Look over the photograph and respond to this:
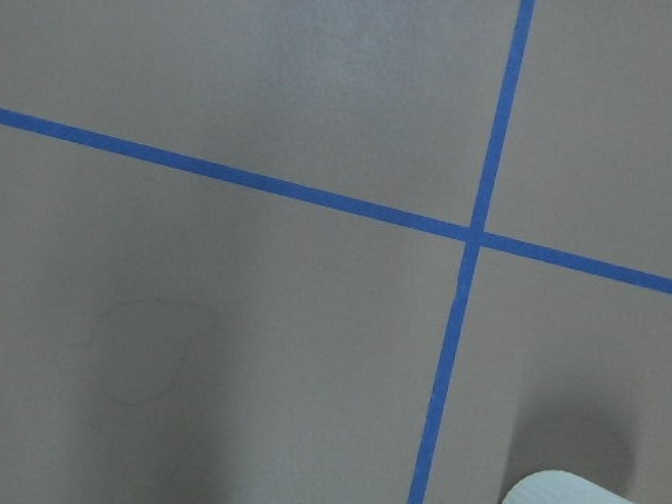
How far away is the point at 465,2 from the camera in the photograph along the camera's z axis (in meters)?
0.435

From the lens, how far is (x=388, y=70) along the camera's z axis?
1.399 ft

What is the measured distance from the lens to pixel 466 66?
1.416ft

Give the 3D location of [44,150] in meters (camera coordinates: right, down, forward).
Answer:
(-0.189, -0.066, 0.401)

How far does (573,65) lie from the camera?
0.439 meters

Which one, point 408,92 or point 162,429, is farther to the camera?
point 408,92

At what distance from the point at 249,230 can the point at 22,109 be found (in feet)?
0.550

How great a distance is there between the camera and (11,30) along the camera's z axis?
1.325ft

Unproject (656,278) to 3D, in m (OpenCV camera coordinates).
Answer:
(0.212, 0.017, 0.435)

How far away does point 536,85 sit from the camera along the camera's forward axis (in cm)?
43.6

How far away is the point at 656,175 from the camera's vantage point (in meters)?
0.440

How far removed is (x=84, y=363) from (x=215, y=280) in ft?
0.318

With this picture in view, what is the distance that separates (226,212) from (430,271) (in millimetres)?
139

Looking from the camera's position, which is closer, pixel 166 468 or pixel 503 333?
pixel 166 468

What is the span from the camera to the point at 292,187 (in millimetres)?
416

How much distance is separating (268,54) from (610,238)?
0.848 feet

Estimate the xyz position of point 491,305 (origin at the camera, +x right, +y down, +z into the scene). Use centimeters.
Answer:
(10.1, 3.5, 42.3)

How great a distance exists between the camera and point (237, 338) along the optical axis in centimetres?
40.6

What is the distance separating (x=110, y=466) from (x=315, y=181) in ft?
0.729

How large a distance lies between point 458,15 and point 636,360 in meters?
0.258
